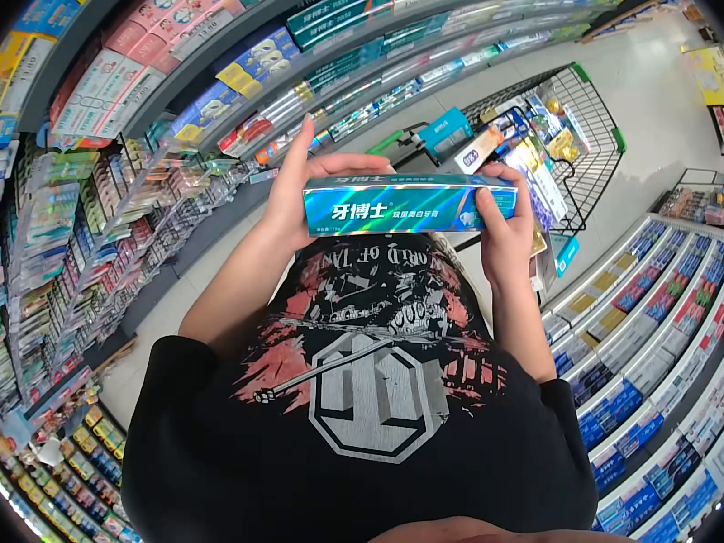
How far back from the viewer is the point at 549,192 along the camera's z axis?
513 mm

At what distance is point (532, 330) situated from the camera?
30.5cm

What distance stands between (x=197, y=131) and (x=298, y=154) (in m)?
0.416

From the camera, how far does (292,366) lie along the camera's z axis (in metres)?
0.201

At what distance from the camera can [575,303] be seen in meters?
1.332

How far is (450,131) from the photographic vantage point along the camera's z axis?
0.509m

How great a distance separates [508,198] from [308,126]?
22.4cm

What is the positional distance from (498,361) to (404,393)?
0.101 m

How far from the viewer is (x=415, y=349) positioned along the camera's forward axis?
23.6cm

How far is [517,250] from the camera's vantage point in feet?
0.889

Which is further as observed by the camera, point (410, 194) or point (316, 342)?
point (410, 194)

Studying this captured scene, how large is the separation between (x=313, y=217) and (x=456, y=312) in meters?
0.188

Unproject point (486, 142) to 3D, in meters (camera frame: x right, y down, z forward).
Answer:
(0.268, -0.278, 0.510)

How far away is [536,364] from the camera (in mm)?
304

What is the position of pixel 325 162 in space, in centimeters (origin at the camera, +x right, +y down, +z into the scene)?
(-4.1, -12.1, 29.1)

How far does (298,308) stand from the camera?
0.295 m

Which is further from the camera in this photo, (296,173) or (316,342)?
(296,173)

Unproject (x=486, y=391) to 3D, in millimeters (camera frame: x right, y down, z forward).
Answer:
(104, 101, 201)

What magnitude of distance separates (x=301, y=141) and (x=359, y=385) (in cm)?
22.4

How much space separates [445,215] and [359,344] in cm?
15.8
